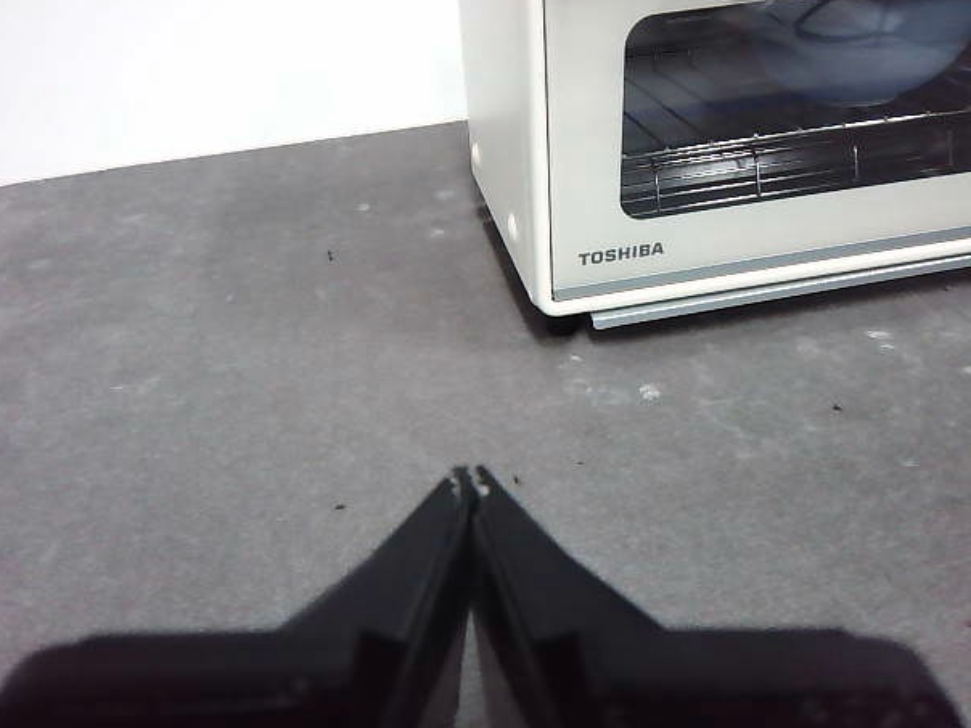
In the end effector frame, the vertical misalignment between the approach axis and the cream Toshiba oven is 2.2 centimetres up.
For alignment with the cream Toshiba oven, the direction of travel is right.
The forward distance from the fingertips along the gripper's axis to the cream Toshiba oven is 23.2 centimetres.
